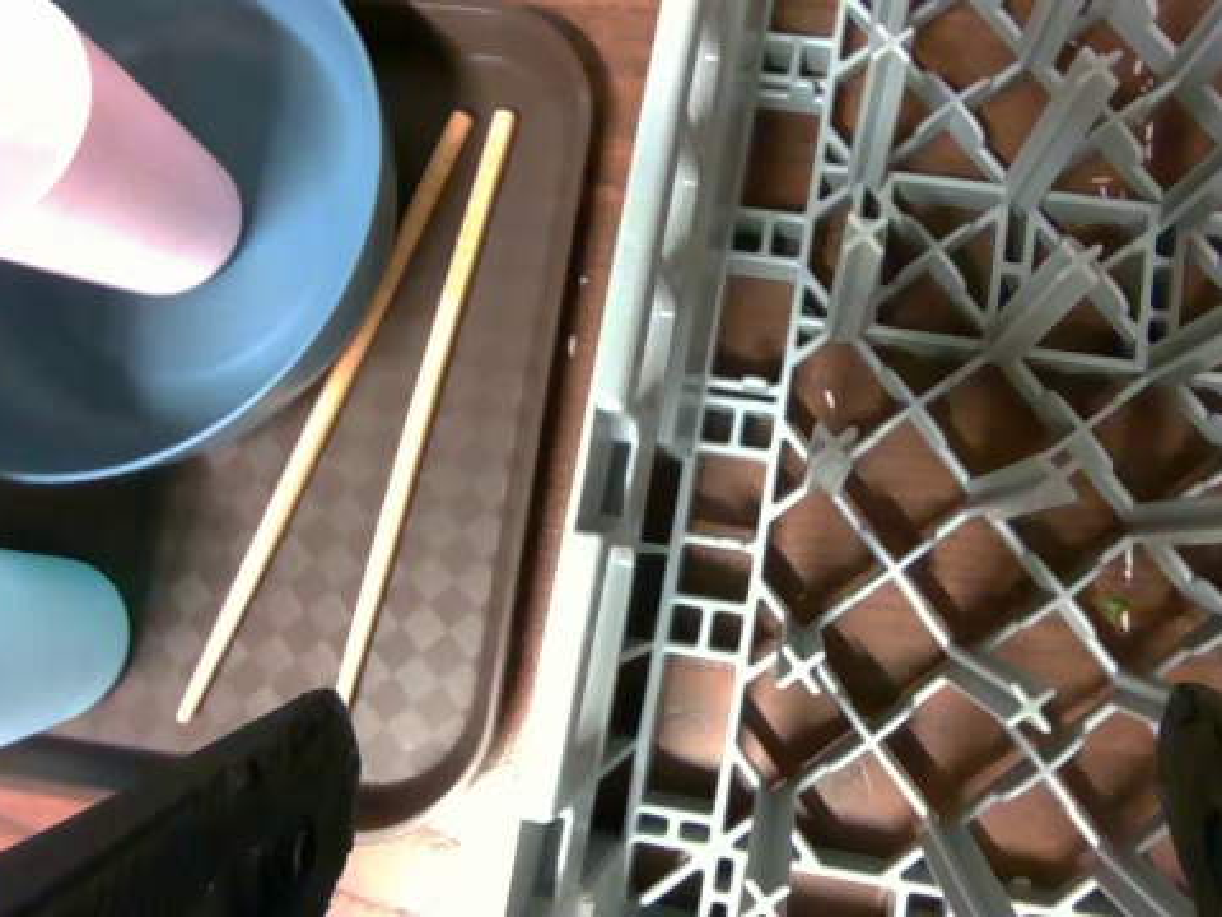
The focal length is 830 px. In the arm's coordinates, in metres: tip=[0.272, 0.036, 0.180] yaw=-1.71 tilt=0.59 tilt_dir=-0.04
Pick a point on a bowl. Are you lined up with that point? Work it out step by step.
Bowl: pixel (98, 380)
Going straight down, the gripper lands at: (775, 650)
Offset right in the picture: about -0.252 m
Offset up in the picture: about 0.093 m
Picture right, in the arm's axes = (cos(yaw), sin(yaw)) = (cos(-1.71), sin(-1.71)) = (-0.139, -0.990)
Picture up, in the arm's axes = (-sin(yaw), cos(yaw)) = (0.990, -0.139)
Move = offset right * picture right + offset up * picture up = -0.252 * (-0.139, -0.990) + 0.093 * (0.990, -0.139) = (0.127, 0.237) m
Goal = tip + move = (0.272, 0.036) + (0.127, 0.237) = (0.399, 0.273) m
Length of the move = sqrt(0.127^2 + 0.237^2) = 0.269 m
Lined up (within 0.02 m)? 0.269 >= 0.02, so no
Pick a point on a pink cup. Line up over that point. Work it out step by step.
Pink cup: pixel (80, 189)
Going straight down, the gripper lands at: (775, 650)
Offset right in the picture: about -0.196 m
Offset up in the picture: about 0.129 m
Picture right, in the arm's axes = (cos(yaw), sin(yaw)) = (cos(-1.71), sin(-1.71)) = (-0.139, -0.990)
Picture up, in the arm's axes = (-sin(yaw), cos(yaw)) = (0.990, -0.139)
Move = offset right * picture right + offset up * picture up = -0.196 * (-0.139, -0.990) + 0.129 * (0.990, -0.139) = (0.155, 0.176) m
Goal = tip + move = (0.272, 0.036) + (0.155, 0.176) = (0.427, 0.212) m
Length of the move = sqrt(0.155^2 + 0.176^2) = 0.235 m
Lined up to begin with (within 0.02 m)? 0.235 >= 0.02, so no
